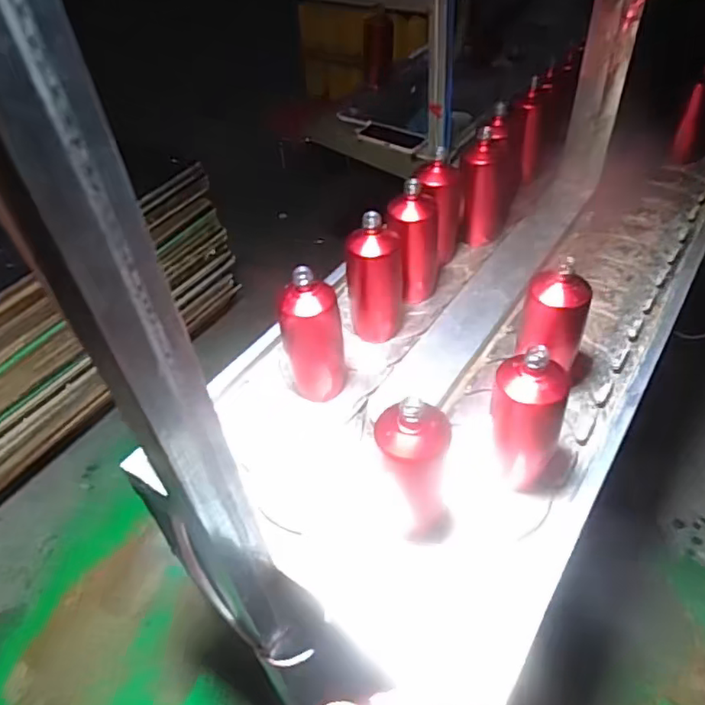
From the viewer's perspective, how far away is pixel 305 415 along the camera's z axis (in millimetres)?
847

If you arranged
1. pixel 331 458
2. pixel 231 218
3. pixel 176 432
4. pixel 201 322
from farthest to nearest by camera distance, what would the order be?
pixel 231 218 → pixel 201 322 → pixel 331 458 → pixel 176 432

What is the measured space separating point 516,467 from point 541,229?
0.578 metres

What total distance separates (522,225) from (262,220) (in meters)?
1.391

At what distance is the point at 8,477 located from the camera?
1537mm

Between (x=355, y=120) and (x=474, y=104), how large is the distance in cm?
37.9

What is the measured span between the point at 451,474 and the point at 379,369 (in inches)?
8.01

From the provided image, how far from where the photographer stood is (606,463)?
761mm

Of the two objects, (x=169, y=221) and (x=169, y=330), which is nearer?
(x=169, y=330)

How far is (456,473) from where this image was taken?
79.4cm

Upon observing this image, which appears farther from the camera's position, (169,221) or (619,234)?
(169,221)

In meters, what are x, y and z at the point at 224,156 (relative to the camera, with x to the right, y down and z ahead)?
(-0.451, -0.691, 2.139)

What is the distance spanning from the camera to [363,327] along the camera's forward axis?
952 mm

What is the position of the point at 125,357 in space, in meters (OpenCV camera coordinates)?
(-0.148, 0.004, 0.395)

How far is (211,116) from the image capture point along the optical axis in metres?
2.021

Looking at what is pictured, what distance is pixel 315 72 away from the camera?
2.389 m

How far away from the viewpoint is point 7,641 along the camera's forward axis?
130.9 cm

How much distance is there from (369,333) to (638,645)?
0.879 m

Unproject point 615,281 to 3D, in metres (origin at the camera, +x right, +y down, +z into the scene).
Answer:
(0.444, -0.120, 1.021)

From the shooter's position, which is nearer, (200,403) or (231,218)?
(200,403)

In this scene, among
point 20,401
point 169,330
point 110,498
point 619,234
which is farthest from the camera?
point 110,498

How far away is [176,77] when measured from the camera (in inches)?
75.09

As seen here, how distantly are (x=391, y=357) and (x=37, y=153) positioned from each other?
68.2 centimetres
